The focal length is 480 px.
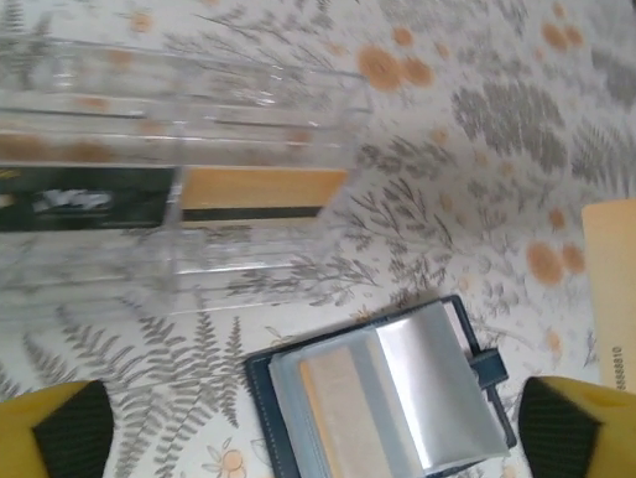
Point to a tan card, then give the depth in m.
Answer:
[332, 422], 0.279 m

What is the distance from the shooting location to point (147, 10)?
1.092ft

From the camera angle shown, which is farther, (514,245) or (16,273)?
(514,245)

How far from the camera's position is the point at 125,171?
8.31 inches

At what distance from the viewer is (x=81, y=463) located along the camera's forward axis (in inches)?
3.29

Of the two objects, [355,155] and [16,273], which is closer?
[16,273]

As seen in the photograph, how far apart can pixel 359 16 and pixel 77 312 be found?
0.339 metres

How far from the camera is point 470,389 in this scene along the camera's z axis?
29.9 cm

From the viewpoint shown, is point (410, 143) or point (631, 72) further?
point (631, 72)

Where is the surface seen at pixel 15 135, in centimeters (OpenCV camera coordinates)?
(-12.4, -4.2, 19.2)

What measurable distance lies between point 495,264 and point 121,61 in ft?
1.044

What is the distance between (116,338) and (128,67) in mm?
177

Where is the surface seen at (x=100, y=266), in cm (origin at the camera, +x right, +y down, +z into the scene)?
(-12.1, 1.5, 26.4)

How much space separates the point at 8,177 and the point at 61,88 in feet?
0.389

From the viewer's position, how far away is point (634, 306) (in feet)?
0.576

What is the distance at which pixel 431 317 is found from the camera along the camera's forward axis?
326mm

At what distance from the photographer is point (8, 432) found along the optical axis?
0.070 m

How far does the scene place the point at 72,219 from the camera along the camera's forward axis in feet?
0.760
